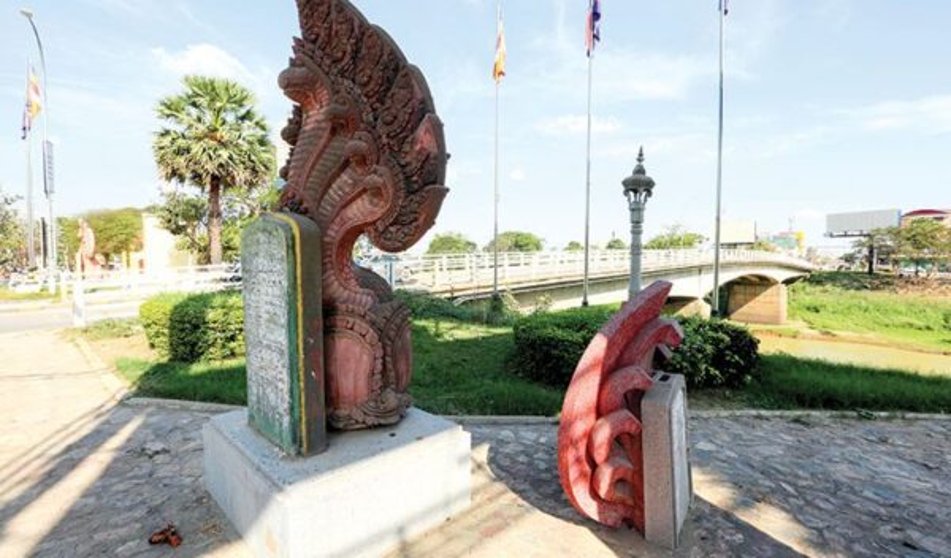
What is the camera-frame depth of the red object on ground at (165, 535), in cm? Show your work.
Opposite edges: (148, 539), (182, 539)
True size across the view ≈ 24.0 cm
Size in the image = 182 - 148 = 34 px
Focal length ≈ 470 px
Depth = focal length * true size / size in the image = 470 * 24.0 / 34 = 331.8 cm
